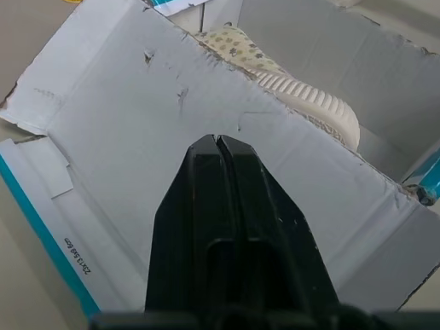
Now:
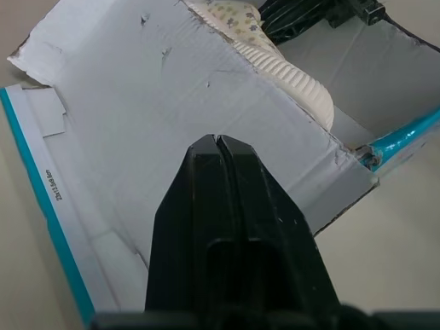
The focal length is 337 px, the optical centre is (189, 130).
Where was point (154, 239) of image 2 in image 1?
on the gripper
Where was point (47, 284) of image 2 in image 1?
out of view
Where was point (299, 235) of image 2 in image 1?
on the gripper
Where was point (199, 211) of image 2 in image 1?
on the gripper
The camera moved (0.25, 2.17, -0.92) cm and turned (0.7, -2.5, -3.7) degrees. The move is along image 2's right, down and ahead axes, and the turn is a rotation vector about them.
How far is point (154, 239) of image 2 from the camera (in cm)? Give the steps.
Match in image 1: it moves with the camera, so can't triangulate
Estimated depth ≈ 6.8 cm
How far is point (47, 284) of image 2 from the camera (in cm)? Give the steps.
Match in image 1: out of view, so can't triangulate
Estimated depth ≈ 18.7 cm
